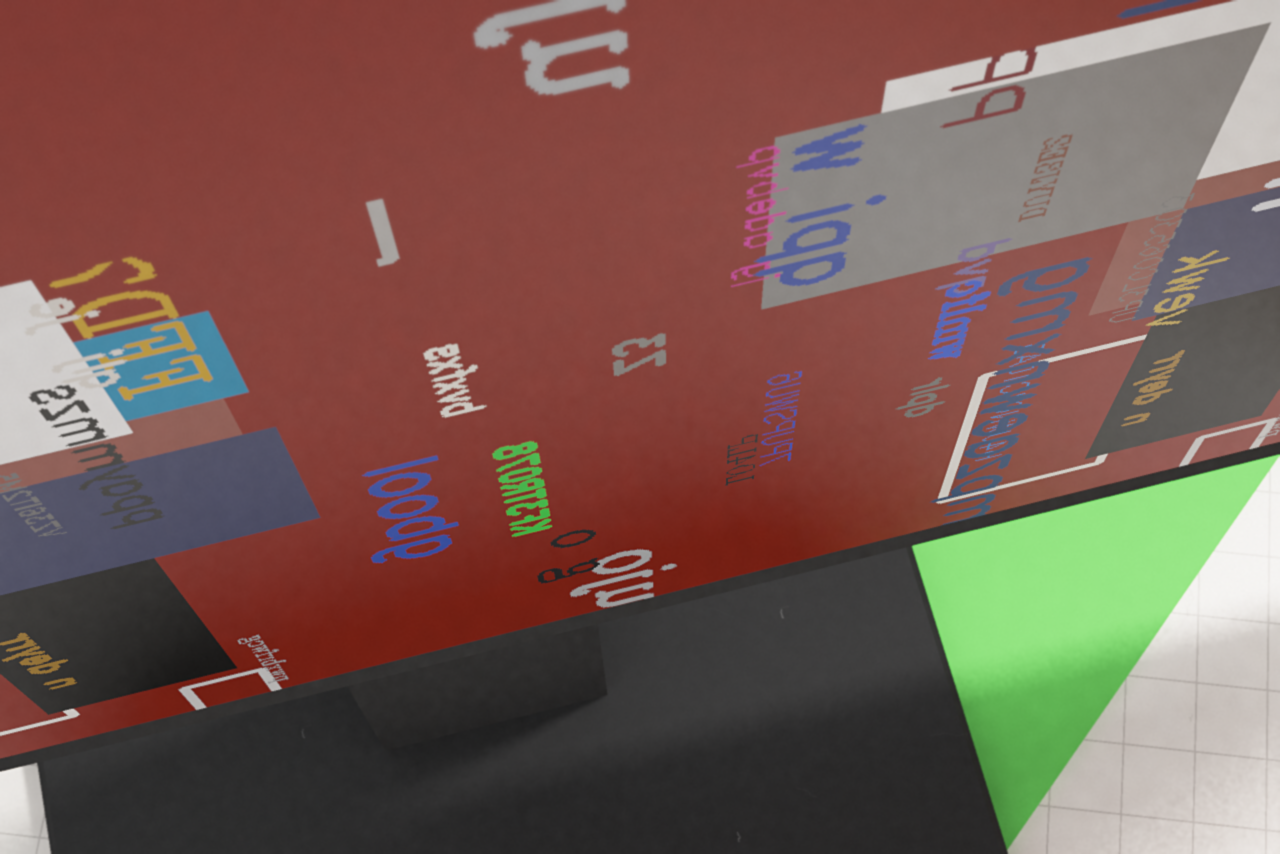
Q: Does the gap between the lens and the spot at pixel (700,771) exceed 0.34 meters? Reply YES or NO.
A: YES
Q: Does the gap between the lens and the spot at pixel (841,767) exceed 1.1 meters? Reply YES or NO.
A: NO
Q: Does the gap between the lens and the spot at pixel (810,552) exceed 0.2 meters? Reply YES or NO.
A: YES
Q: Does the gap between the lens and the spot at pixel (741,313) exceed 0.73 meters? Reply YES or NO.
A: NO
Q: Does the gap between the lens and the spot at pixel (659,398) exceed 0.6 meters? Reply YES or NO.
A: NO
